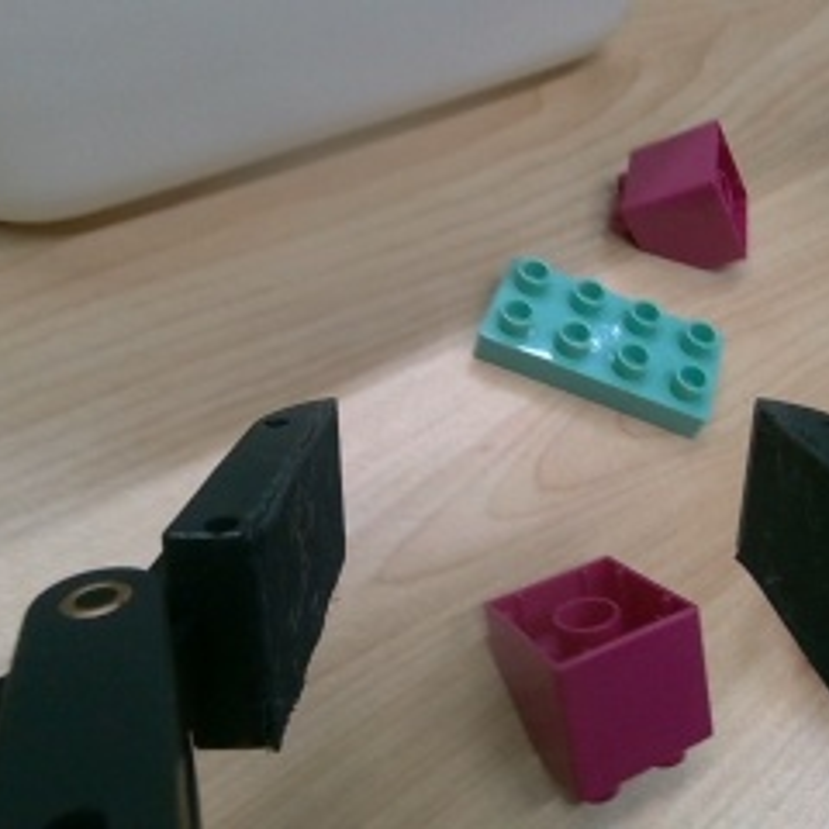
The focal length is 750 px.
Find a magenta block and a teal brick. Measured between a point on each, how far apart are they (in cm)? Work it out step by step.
Magenta block: pixel (595, 630), depth ≈ 14.2 cm
Teal brick: pixel (595, 340), depth ≈ 20.0 cm
Offset in the image plane ≈ 6.2 cm
Depth offset = 20.0 − 14.2 = 5.8 cm
Total distance = √(offset in the image plane² + depth offset²) = √(6.2² + 5.8²) = 8.5 cm
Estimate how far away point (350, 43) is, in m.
0.20
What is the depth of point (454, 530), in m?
0.17
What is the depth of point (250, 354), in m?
0.19
